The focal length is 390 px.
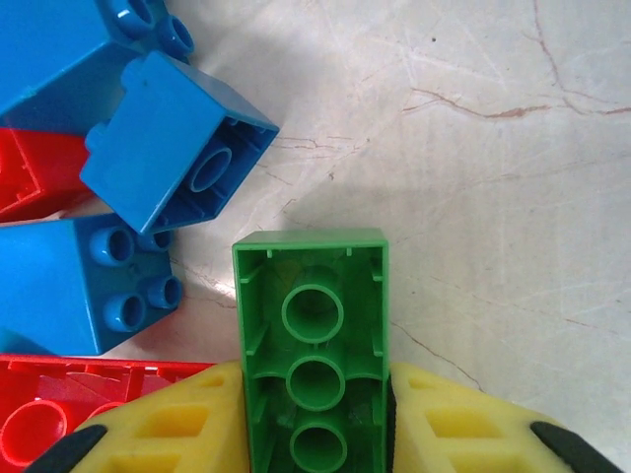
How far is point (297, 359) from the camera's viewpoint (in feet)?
0.26

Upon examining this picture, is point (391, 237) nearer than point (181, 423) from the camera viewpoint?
No

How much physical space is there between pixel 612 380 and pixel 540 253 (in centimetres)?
3.5

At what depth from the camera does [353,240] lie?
0.07m

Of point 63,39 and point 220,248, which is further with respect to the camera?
point 220,248

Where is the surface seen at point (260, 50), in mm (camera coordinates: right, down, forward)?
(-13, -48, 98)

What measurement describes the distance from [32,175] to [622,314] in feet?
0.47

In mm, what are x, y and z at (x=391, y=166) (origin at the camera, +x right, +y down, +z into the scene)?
(20, -18, 95)

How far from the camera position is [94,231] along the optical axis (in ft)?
0.28

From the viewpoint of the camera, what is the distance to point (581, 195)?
86mm

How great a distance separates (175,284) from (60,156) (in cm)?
4.4

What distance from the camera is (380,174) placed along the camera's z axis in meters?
0.10

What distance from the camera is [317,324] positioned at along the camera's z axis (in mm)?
84

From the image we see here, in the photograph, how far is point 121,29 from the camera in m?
0.08

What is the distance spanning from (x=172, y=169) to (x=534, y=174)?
79mm

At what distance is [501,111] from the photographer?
8.7 centimetres
